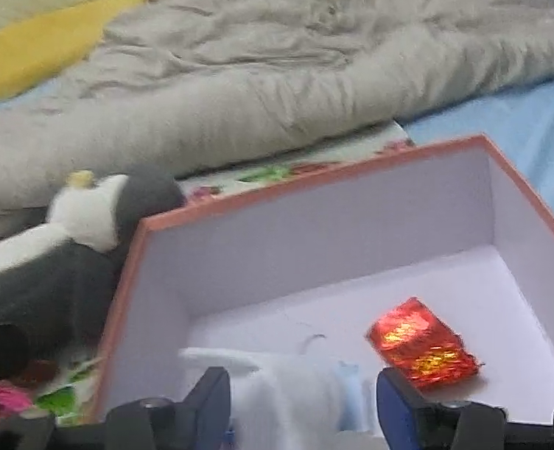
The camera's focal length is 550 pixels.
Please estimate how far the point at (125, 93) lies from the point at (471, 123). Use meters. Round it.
~0.62m
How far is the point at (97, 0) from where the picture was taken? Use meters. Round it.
It's 1.77m away.
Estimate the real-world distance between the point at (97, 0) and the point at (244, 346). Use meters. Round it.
Straight line: 1.70m.
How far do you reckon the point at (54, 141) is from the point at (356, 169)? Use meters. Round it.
Approximately 0.52m.
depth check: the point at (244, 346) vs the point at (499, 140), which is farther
The more distant is the point at (499, 140).
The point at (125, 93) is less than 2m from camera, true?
Yes
